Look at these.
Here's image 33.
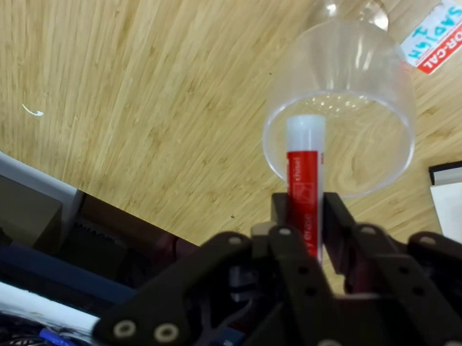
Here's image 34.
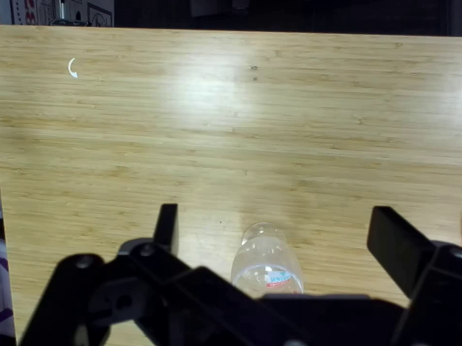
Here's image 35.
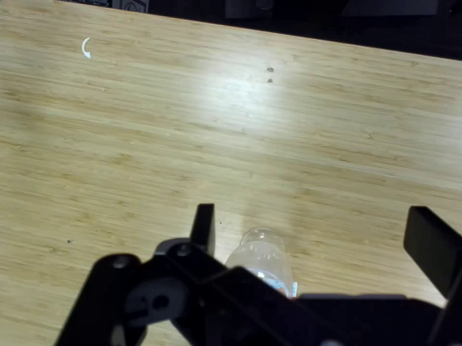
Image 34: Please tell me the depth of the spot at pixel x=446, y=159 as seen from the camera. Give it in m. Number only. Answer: 0.480
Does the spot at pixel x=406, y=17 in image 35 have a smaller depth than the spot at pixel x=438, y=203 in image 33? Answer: No.
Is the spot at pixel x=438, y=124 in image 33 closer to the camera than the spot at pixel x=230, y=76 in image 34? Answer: Yes.
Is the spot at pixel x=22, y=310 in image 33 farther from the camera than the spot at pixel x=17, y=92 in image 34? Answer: Yes.
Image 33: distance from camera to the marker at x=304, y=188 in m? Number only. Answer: 0.154
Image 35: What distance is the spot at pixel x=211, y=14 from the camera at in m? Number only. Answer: 1.217
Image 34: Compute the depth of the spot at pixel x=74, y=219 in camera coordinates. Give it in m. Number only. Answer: 0.543
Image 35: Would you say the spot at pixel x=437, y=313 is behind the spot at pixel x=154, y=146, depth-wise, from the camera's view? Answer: No.
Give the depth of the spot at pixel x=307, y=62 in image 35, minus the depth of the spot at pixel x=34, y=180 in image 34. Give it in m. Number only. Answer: -0.083
